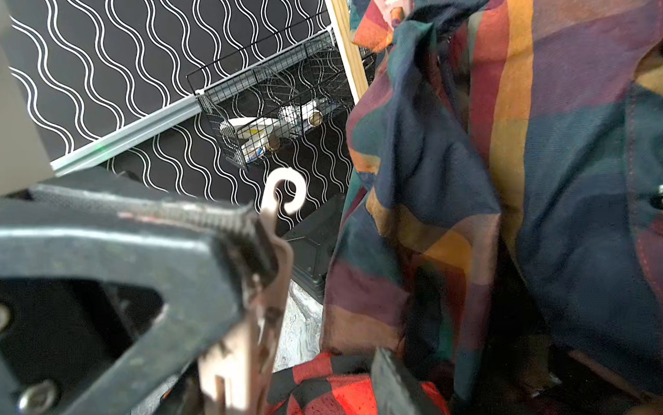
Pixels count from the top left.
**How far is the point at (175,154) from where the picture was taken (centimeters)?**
approximately 52 centimeters

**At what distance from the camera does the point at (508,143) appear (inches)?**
approximately 11 inches

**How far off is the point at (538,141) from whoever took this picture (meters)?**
approximately 0.24 meters

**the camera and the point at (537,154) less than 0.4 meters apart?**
yep

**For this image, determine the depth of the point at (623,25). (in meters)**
approximately 0.18 meters

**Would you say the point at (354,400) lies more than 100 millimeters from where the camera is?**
yep

